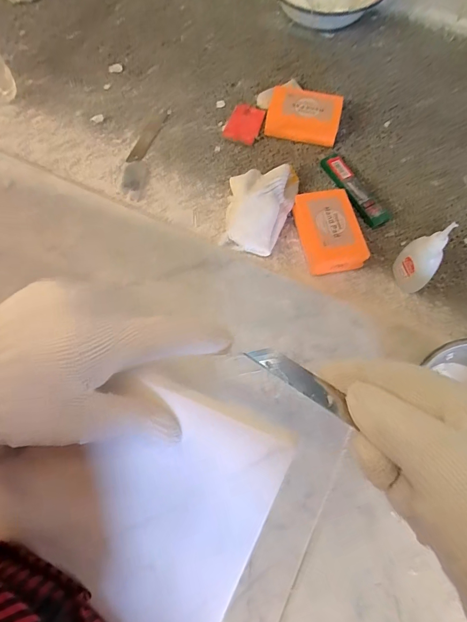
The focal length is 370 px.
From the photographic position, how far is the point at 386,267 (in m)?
0.42

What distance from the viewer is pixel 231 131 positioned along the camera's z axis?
1.603 ft

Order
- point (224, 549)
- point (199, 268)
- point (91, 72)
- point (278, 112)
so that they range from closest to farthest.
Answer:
1. point (224, 549)
2. point (199, 268)
3. point (278, 112)
4. point (91, 72)

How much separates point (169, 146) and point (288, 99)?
16.6 cm

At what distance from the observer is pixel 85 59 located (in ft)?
1.75

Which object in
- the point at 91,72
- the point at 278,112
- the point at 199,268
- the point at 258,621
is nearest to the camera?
the point at 258,621

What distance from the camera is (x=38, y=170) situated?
46.8 centimetres

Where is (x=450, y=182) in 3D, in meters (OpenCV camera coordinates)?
(0.275, -0.163, 0.468)

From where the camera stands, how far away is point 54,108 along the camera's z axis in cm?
51.9

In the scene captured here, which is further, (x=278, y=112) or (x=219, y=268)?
(x=278, y=112)

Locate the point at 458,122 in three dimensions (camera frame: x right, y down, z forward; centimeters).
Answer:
(30.6, -25.7, 50.1)

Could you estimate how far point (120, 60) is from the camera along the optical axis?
0.55 meters

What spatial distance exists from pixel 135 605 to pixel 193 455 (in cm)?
19.1

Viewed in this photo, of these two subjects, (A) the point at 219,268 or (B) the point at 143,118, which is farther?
(B) the point at 143,118

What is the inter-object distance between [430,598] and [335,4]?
0.73m

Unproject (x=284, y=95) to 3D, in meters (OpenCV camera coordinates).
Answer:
(0.066, -0.280, 0.479)

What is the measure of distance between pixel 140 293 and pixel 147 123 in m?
0.26

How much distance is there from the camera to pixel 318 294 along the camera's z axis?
1.319ft

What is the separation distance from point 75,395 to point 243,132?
0.42 meters

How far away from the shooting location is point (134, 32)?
57.5cm

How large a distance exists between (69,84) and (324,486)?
62.4 cm

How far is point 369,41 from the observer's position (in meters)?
0.56

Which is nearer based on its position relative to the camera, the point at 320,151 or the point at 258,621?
the point at 258,621
